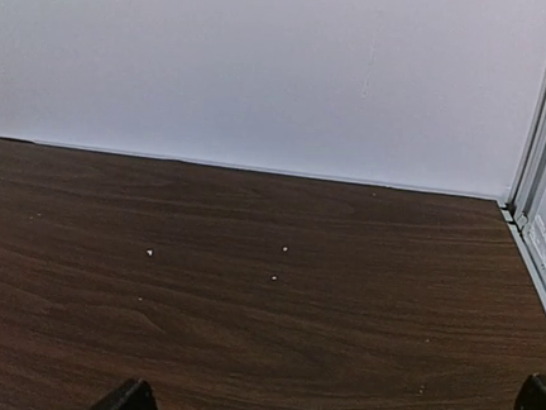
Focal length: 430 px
Point (415,338) vs point (254,66): is the first one farther from the camera? Answer yes or no.
Answer:
No.
Does point (24,319) lie farther from the camera than point (159,236)? Answer yes or no.
Answer:
No.
Depth of point (62,34) minus depth of point (199,234)?
Answer:
95 millimeters farther.
At what distance from the camera does point (151,370) appear?
Answer:
251 millimeters, roughly.
Checking: how far is point (24,319) from point (199,234)?
Answer:
~166 millimeters
In three-dimensional space, how far apart are point (254,66) and point (159,236)?
Answer:
approx 206 millimeters
